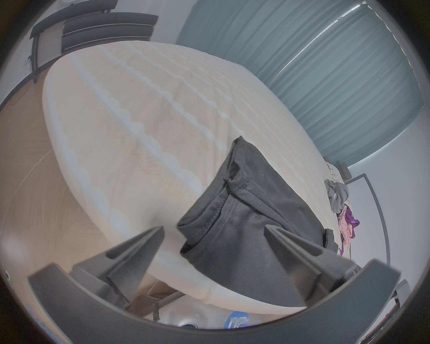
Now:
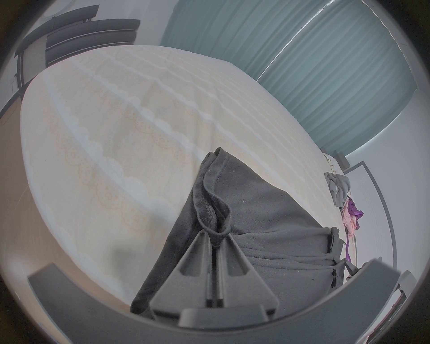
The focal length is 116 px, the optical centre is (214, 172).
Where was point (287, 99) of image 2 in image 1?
[295, 107]
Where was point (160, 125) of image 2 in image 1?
[188, 117]
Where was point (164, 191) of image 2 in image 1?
[192, 167]
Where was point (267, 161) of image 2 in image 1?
[271, 159]
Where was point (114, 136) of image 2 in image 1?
[152, 120]
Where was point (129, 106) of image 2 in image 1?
[163, 98]
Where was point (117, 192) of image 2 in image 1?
[156, 162]
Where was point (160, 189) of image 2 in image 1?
[189, 165]
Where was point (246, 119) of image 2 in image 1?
[256, 122]
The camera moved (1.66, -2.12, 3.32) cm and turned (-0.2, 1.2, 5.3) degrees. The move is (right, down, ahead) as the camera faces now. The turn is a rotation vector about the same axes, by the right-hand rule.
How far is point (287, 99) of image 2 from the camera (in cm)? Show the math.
Match in image 1: (295, 107)
Lens distortion: too large to triangulate
Estimated depth ≈ 115.7 cm
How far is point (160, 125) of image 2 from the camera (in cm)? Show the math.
Match in image 1: (188, 117)
Lens distortion: too large to triangulate
Estimated depth ≈ 12.8 cm
